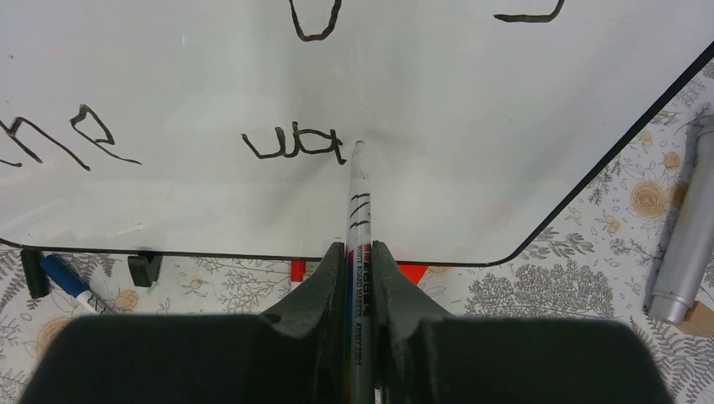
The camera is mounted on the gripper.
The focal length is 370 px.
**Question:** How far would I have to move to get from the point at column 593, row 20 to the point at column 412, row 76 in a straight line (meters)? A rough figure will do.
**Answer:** 0.07 m

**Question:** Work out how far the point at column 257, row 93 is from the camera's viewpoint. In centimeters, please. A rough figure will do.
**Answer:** 17 cm

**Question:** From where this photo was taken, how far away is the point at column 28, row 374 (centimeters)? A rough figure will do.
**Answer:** 29 cm

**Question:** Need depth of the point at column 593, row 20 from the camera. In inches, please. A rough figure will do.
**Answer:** 6 in

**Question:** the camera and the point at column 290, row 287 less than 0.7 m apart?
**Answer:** yes

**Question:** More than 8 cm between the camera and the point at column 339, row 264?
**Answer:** yes

